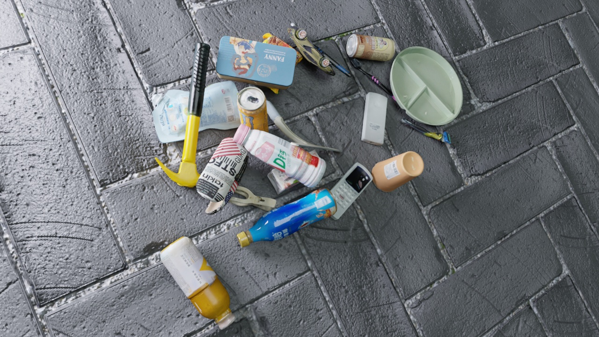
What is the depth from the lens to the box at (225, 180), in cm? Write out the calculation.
Edge pixels: (243, 147), (205, 211)
Physical span parallel to the image plane ≈ 15.2 cm
Span in pixels = √((243 - 205)² + (211 - 147)²) = 74 px
Focal length ≈ 430 px
Distance from the camera = focal length · physical span / span in pixels = 430 · 15.2 / 74 = 88.3 cm
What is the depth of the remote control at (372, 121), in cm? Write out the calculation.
Edge pixels: (377, 93), (372, 144)
Physical span parallel to the image plane ≈ 12.9 cm
Span in pixels = √((377 - 372)² + (144 - 93)²) = 51 px
Distance from the camera = focal length · physical span / span in pixels = 430 · 12.9 / 51 = 108.8 cm
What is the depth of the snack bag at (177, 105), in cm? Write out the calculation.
Edge pixels: (153, 118), (237, 105)
Physical span parallel to the image plane ≈ 18.4 cm
Span in pixels = √((237 - 153)² + (118 - 105)²) = 85 px
Distance from the camera = focal length · physical span / span in pixels = 430 · 18.4 / 85 = 93.1 cm
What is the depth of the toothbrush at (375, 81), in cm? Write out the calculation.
Edge pixels: (350, 58), (394, 99)
Physical span parallel to the image plane ≈ 15.9 cm
Span in pixels = √((394 - 350)² + (99 - 58)²) = 60 px
Distance from the camera = focal length · physical span / span in pixels = 430 · 15.9 / 60 = 114.0 cm
